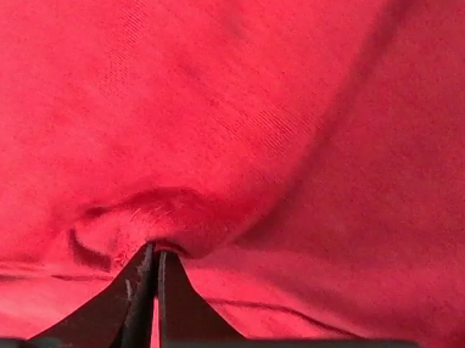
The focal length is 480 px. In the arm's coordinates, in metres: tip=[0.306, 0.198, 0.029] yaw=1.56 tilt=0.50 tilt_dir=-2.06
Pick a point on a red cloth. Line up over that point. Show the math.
Red cloth: at (300, 95)
Where the gripper would land: (177, 230)
Gap right in the picture ≈ 0.031 m
Gap up in the picture ≈ 0.054 m
Picture right, in the arm's axes = (cos(yaw), sin(yaw)) = (cos(1.56), sin(1.56)) = (0.011, 1.000)
Picture up, in the arm's axes = (-sin(yaw), cos(yaw)) = (-1.000, 0.011)
Move = gap right × picture right + gap up × picture up = 0.031 × (0.011, 1.000) + 0.054 × (-1.000, 0.011) = (-0.054, 0.032) m
Target = tip + move = (0.306, 0.198) + (-0.054, 0.032) = (0.252, 0.230) m
Length of the move = √((-0.054)² + 0.032²) = 0.063 m
Lined up before the move (within 0.02 m)? 0.063 ≥ 0.02, so no
